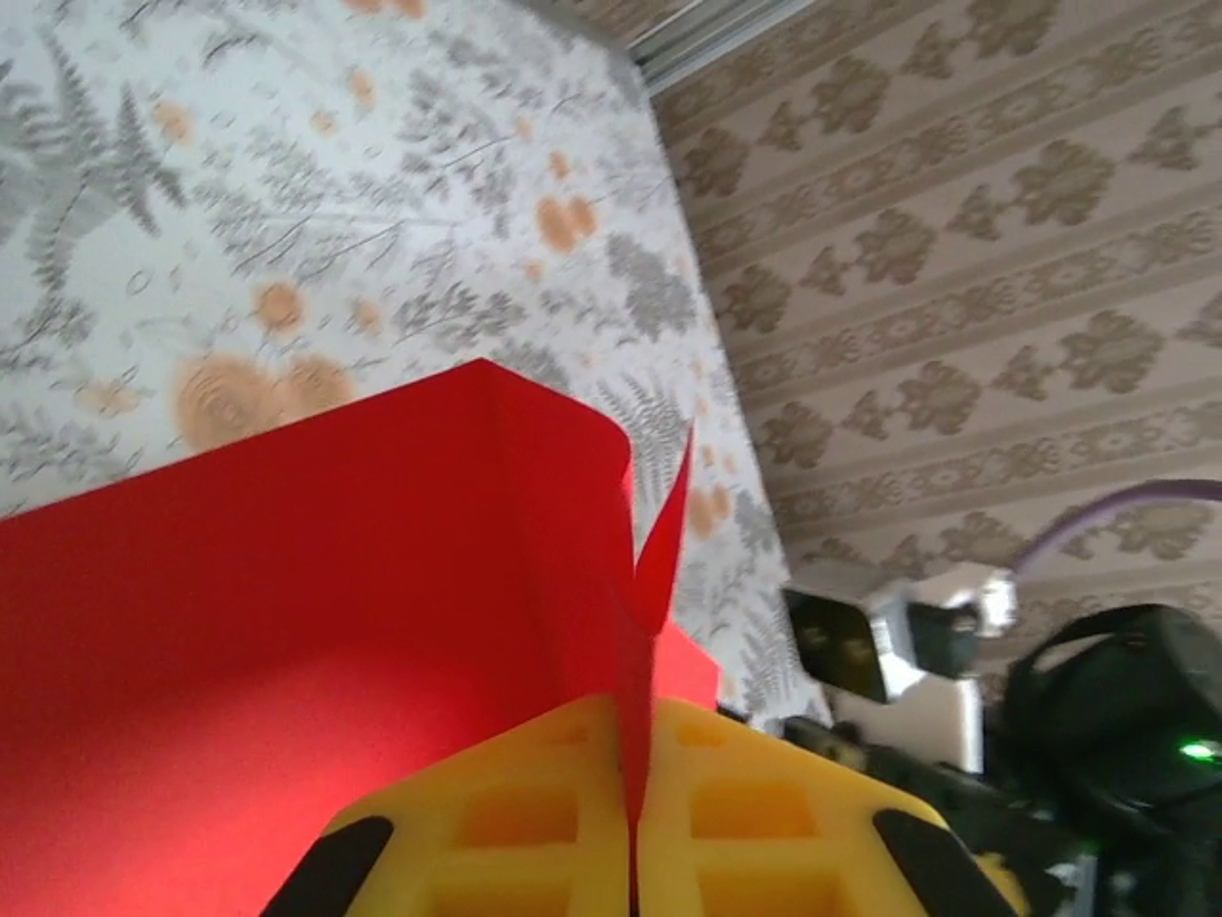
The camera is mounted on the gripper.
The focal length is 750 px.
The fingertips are 0.218 metres off the table.
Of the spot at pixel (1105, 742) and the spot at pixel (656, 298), the spot at pixel (1105, 742) is higher.
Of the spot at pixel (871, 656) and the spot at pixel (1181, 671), the spot at pixel (871, 656) is lower.
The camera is 0.276 metres above the table.
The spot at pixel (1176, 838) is 0.262 metres above the table.
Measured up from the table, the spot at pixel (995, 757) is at 0.212 metres.
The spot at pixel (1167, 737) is 0.268 metres above the table.
